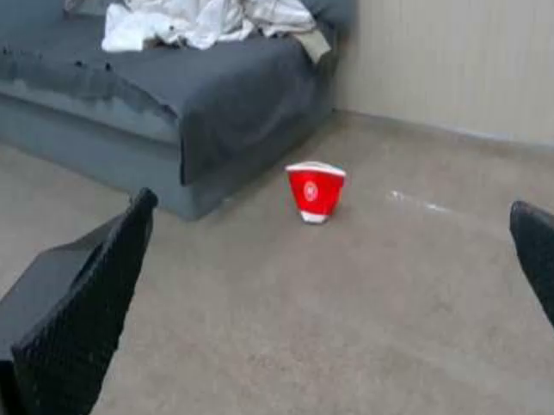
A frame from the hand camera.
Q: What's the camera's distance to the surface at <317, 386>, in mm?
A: 706 mm
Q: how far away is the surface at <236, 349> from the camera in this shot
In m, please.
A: 0.792 m
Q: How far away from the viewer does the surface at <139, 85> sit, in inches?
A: 41.4 in
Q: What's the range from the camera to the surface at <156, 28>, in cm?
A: 128.1 cm
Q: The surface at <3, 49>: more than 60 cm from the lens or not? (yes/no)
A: yes
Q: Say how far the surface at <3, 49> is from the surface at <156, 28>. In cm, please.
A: 57.0 cm
